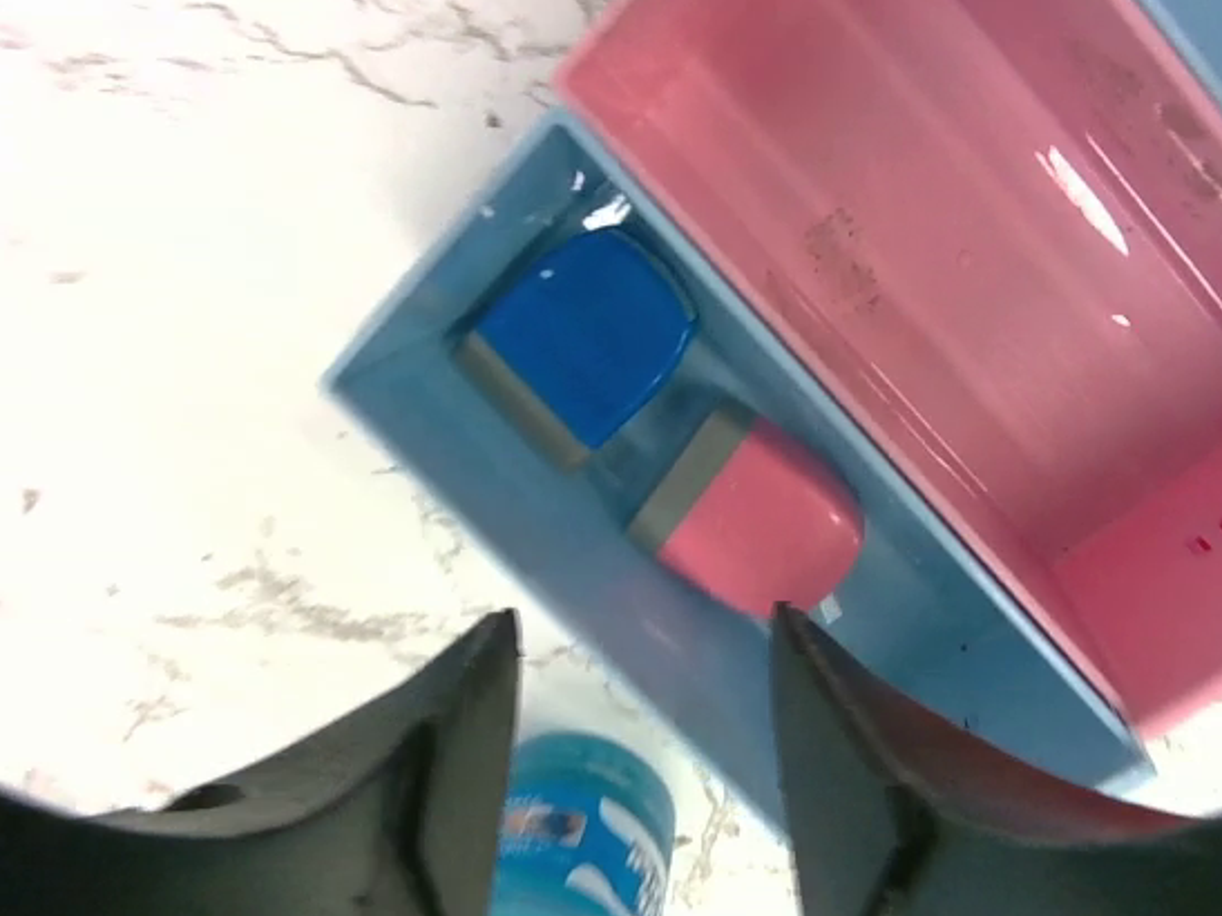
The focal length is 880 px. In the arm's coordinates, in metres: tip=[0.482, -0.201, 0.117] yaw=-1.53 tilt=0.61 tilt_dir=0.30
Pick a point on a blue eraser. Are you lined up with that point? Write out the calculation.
Blue eraser: at (586, 334)
Spot straight below the gripper: (697, 505)
Error right in the picture ≈ -0.027 m
Error up in the picture ≈ 0.041 m
Picture right, in the arm's axes = (cos(yaw), sin(yaw)) = (cos(-1.53), sin(-1.53)) = (0.041, -0.999)
Picture up, in the arm's axes = (-sin(yaw), cos(yaw)) = (0.999, 0.041)
Move = error right × picture right + error up × picture up = -0.027 × (0.041, -0.999) + 0.041 × (0.999, 0.041) = (0.040, 0.029) m
Goal = tip + move = (0.482, -0.201) + (0.040, 0.029) = (0.522, -0.172) m
Length of the move = √(0.040² + 0.029²) = 0.049 m
Lined up (within 0.02 m)? 0.049 ≥ 0.02, so no
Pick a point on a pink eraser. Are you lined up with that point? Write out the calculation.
Pink eraser: at (751, 517)
Spot straight below the gripper: (697, 505)
Error right in the picture ≈ 0.014 m
Error up in the picture ≈ -0.003 m
Picture right, in the arm's axes = (cos(yaw), sin(yaw)) = (cos(-1.53), sin(-1.53)) = (0.041, -0.999)
Picture up, in the arm's axes = (-sin(yaw), cos(yaw)) = (0.999, 0.041)
Move = error right × picture right + error up × picture up = 0.014 × (0.041, -0.999) + (-0.003) × (0.999, 0.041) = (-0.002, -0.014) m
Goal = tip + move = (0.482, -0.201) + (-0.002, -0.014) = (0.480, -0.215) m
Length of the move = √((-0.002)² + (-0.014)²) = 0.014 m
Lined up (within 0.02 m)? 0.014 < 0.02, so yes
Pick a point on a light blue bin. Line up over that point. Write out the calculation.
Light blue bin: at (930, 622)
Spot straight below the gripper: (697, 505)
Error right in the picture ≈ 0.062 m
Error up in the picture ≈ -0.040 m
Picture right, in the arm's axes = (cos(yaw), sin(yaw)) = (cos(-1.53), sin(-1.53)) = (0.041, -0.999)
Picture up, in the arm's axes = (-sin(yaw), cos(yaw)) = (0.999, 0.041)
Move = error right × picture right + error up × picture up = 0.062 × (0.041, -0.999) + (-0.040) × (0.999, 0.041) = (-0.037, -0.064) m
Goal = tip + move = (0.482, -0.201) + (-0.037, -0.064) = (0.445, -0.265) m
Length of the move = √((-0.037)² + (-0.064)²) = 0.074 m
Lined up already (within 0.02 m)? 0.074 ≥ 0.02, so no
